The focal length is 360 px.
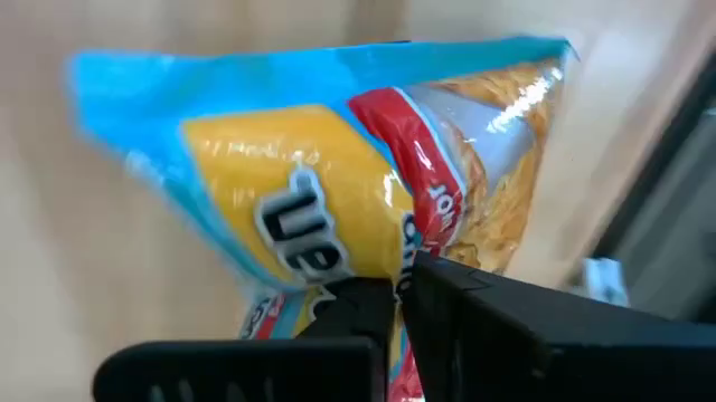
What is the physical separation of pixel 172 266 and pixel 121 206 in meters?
0.027

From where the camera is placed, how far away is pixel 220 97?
0.090m

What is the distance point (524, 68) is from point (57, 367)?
18.9cm

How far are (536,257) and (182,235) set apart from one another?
149 millimetres

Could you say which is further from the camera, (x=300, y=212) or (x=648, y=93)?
(x=648, y=93)

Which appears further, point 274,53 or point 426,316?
point 274,53

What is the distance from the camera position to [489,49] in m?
0.108

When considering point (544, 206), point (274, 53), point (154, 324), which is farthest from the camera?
point (544, 206)

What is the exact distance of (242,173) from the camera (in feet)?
0.263

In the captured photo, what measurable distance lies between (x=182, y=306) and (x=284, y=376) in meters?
0.113

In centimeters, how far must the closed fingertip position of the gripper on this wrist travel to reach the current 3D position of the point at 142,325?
9.5

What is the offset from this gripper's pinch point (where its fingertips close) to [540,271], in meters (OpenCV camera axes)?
(0.077, 0.014, 0.065)

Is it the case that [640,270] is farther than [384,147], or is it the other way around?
[640,270]

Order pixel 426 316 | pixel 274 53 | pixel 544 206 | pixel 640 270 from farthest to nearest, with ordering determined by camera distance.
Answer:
pixel 640 270 → pixel 544 206 → pixel 274 53 → pixel 426 316

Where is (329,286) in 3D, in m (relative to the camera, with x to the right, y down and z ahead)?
(-0.008, 0.020, 0.089)

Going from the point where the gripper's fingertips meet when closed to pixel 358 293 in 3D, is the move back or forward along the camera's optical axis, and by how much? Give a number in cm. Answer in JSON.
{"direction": "back", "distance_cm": 3.4}

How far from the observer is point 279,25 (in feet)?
0.300

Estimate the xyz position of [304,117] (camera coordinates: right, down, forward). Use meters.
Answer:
(-0.013, -0.020, 0.084)

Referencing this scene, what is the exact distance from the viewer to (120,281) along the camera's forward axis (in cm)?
11.8

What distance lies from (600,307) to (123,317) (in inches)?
5.57

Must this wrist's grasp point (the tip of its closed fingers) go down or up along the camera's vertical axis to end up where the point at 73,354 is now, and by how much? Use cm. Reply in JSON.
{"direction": "down", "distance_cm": 3.5}

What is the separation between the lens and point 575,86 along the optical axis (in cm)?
12.4

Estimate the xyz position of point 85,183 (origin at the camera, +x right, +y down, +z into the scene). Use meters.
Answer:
(-0.076, -0.006, 0.098)

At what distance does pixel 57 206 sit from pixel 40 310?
4.2cm

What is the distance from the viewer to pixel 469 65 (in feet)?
0.350

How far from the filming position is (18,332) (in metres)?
0.118

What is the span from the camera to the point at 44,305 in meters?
0.115
